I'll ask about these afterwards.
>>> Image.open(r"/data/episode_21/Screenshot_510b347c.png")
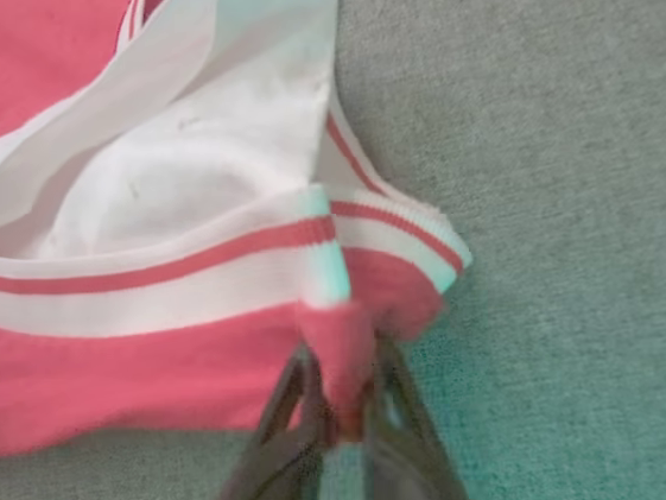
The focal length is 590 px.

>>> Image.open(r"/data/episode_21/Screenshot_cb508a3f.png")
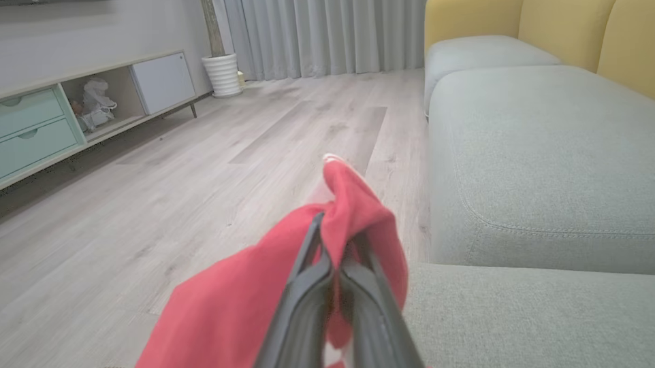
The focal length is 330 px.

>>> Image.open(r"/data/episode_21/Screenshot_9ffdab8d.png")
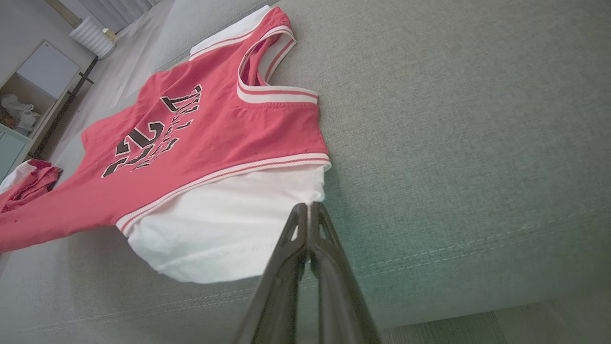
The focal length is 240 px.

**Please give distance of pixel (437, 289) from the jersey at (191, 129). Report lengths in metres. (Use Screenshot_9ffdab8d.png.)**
approx. 0.278 m

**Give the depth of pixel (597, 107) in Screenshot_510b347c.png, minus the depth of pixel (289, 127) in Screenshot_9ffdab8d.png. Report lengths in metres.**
-0.073 m

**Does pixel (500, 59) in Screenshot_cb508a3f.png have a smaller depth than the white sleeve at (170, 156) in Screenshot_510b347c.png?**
nope

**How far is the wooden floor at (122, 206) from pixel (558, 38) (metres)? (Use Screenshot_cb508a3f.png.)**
approx. 2.130 m

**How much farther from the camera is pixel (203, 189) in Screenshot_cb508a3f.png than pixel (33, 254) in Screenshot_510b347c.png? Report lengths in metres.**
1.327 m

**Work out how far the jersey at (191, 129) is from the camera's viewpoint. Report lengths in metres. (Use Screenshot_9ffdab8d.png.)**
approx. 0.263 m

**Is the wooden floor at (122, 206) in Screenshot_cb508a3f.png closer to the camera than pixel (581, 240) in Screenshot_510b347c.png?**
nope

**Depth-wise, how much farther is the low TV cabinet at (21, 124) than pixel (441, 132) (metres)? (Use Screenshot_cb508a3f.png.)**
approx. 0.596 m

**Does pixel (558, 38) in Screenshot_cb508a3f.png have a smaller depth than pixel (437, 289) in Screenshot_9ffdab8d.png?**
nope

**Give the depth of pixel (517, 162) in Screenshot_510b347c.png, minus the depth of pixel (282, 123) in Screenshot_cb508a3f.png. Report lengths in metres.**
-2.081 m

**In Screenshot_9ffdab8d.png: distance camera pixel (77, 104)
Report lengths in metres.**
approx. 2.232 m

